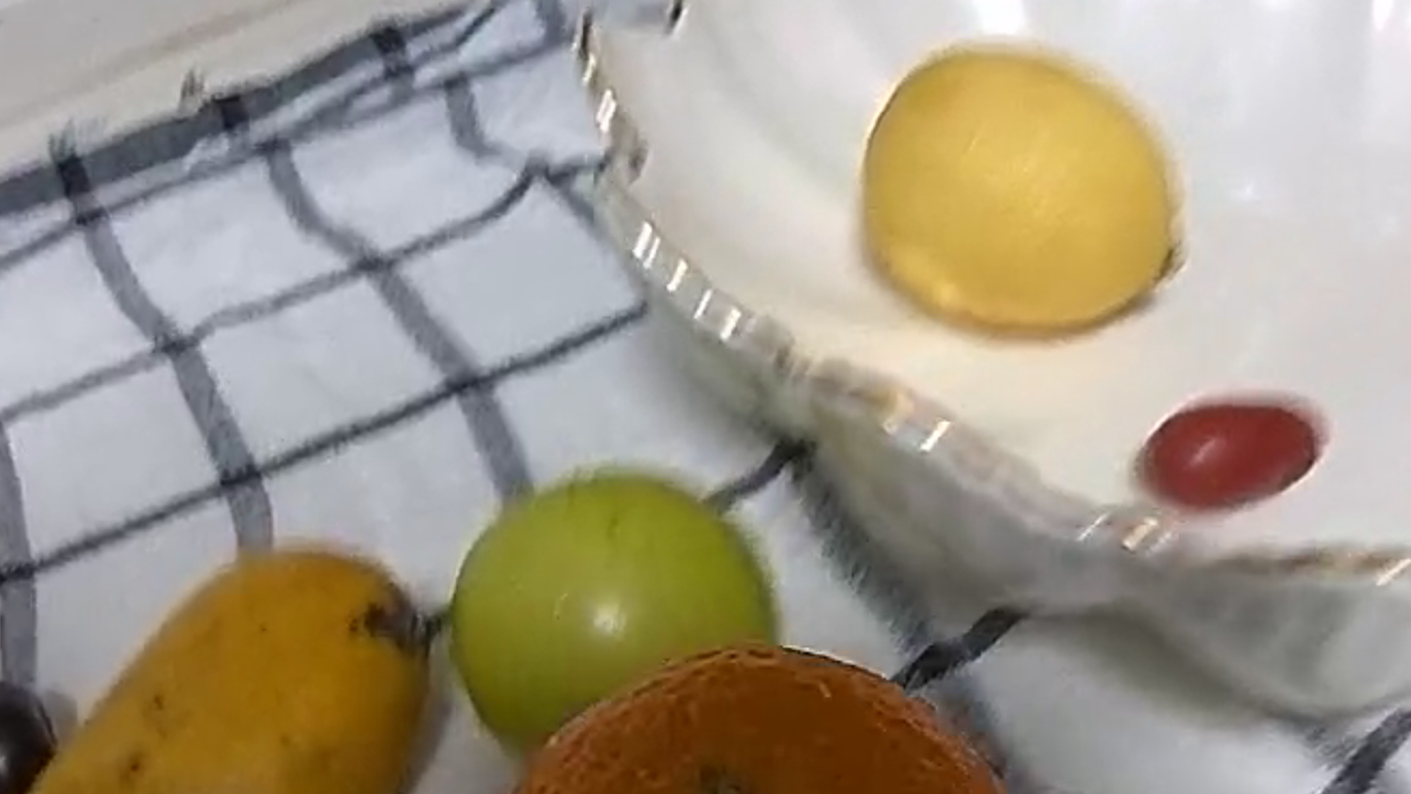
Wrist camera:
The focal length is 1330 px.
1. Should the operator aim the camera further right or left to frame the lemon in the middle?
right
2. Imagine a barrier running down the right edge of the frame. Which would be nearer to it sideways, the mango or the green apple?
the green apple
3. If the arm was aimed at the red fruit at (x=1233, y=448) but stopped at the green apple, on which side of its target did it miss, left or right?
left
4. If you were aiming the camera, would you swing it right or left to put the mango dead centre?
left
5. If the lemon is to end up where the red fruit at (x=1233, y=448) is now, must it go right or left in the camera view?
right
